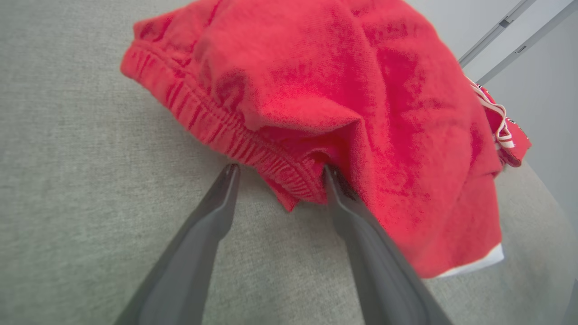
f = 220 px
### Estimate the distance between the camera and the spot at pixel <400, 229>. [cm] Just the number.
10.1

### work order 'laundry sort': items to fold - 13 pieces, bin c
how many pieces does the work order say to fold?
the work order says to fold 13 pieces.

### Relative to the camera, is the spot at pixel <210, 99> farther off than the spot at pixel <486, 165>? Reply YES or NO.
NO

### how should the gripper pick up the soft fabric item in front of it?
pinch a fold of the cloth between the fingers and lift slowly so it doesn't snag.

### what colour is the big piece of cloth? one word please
red

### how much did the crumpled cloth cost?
can't tell from the photo

